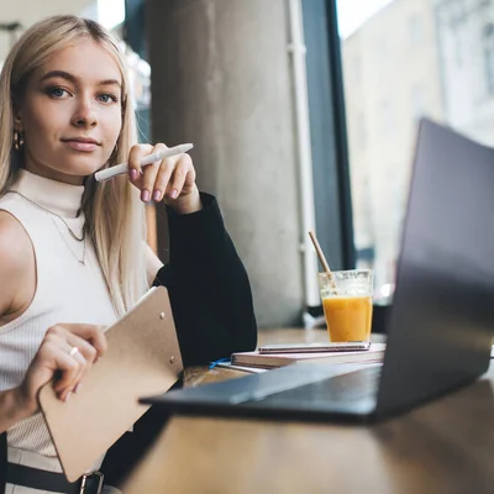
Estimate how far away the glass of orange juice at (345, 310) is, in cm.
139.7
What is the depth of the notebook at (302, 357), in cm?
108.2
